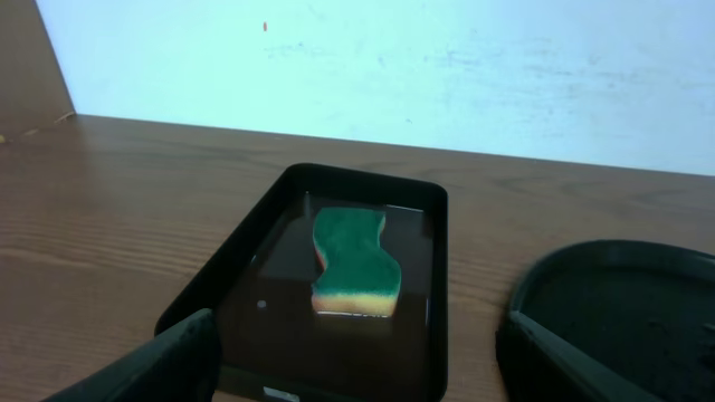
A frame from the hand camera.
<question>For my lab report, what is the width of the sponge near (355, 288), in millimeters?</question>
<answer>66 millimeters</answer>
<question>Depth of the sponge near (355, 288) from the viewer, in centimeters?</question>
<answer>28.6 centimeters</answer>
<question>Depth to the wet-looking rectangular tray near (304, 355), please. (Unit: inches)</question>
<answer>10.4 inches</answer>
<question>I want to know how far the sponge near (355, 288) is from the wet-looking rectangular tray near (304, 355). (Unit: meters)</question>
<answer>0.062 meters</answer>
